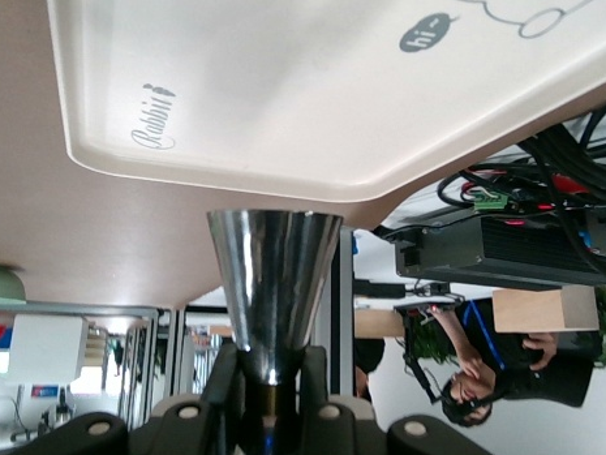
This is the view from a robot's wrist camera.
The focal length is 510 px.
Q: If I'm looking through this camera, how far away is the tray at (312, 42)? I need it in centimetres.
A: 20.9 centimetres
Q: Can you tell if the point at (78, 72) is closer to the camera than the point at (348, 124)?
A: Yes
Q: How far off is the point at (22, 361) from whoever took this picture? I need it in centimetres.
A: 215.3 centimetres
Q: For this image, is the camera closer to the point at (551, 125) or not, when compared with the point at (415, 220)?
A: Yes
